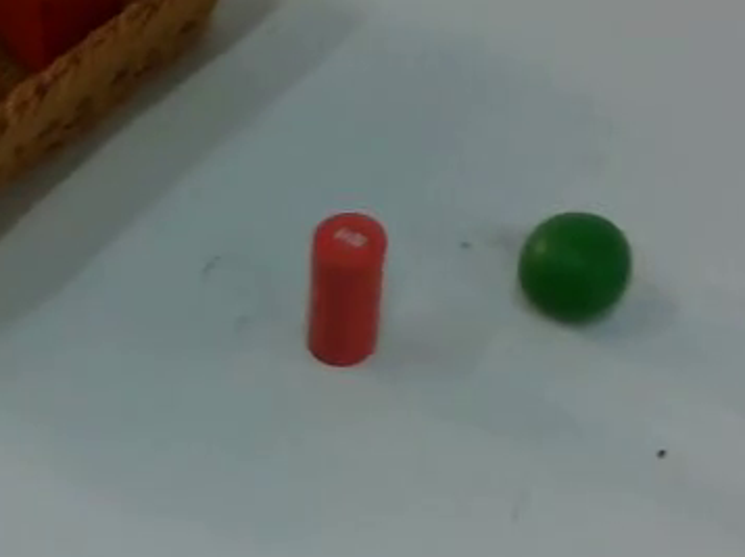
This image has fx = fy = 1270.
Side to side, the width of the green ball is about 4 centimeters.
From the image, the width of the red cylinder is estimated at 3 centimeters.
Going straight from the green ball seen at (577,261) to the red cylinder seen at (349,240) covers 9 centimeters.
The camera depth at the red cylinder is 47 centimeters.
